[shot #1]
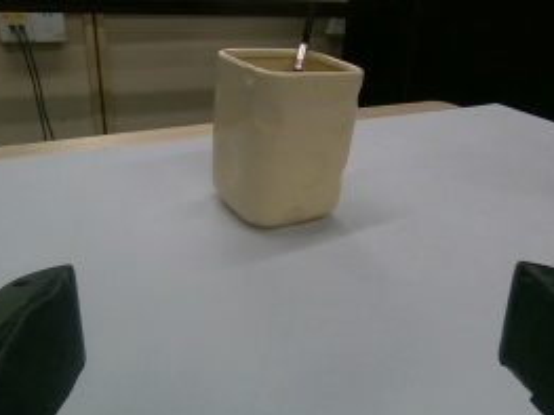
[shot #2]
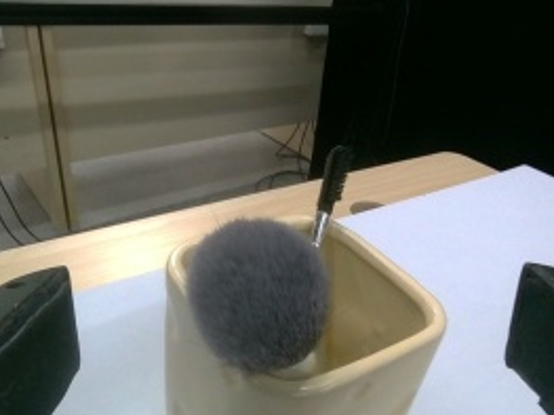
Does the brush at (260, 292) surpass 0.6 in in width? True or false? True
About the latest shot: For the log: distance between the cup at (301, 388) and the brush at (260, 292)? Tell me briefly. Around 1.7 in, point to point.
